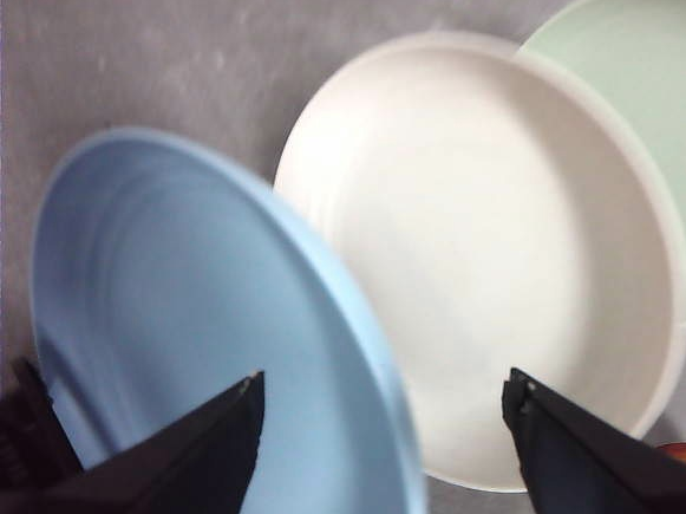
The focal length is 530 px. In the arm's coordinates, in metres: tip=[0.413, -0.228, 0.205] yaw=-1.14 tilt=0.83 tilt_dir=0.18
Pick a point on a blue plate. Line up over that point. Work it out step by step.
Blue plate: at (180, 281)
Where the gripper would land: (353, 418)
Offset right in the image ≈ -0.062 m
Offset up in the image ≈ 0.057 m
Image right, in the arm's axes = (cos(yaw), sin(yaw)) = (cos(-1.14), sin(-1.14)) = (0.418, -0.909)
Image up, in the arm's axes = (-sin(yaw), cos(yaw)) = (0.909, 0.418)
Move = offset right × image right + offset up × image up = -0.062 × (0.418, -0.909) + 0.057 × (0.909, 0.418) = (0.026, 0.080) m
Goal = tip + move = (0.413, -0.228) + (0.026, 0.080) = (0.439, -0.148) m
Length of the move = √(0.026² + 0.080²) = 0.084 m
Lined up before moving (within 0.02 m)? 0.084 ≥ 0.02, so no
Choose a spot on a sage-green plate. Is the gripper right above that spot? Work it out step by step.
Sage-green plate: at (670, 59)
Where the gripper would land: (353, 418)
Offset right in the image ≈ 0.187 m
Offset up in the image ≈ 0.216 m
Image right, in the arm's axes = (cos(yaw), sin(yaw)) = (cos(-1.14), sin(-1.14)) = (0.418, -0.909)
Image up, in the arm's axes = (-sin(yaw), cos(yaw)) = (0.909, 0.418)
Move = offset right × image right + offset up × image up = 0.187 × (0.418, -0.909) + 0.216 × (0.909, 0.418) = (0.275, -0.080) m
Goal = tip + move = (0.413, -0.228) + (0.275, -0.080) = (0.688, -0.308) m
Length of the move = √(0.275² + (-0.080)²) = 0.286 m
Lined up (within 0.02 m)? 0.286 ≥ 0.02, so no
